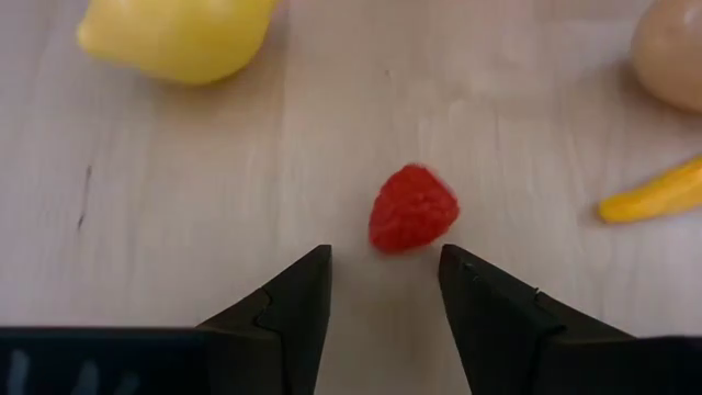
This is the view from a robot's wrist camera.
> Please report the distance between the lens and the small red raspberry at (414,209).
9.8cm
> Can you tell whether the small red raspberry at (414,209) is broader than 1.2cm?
yes
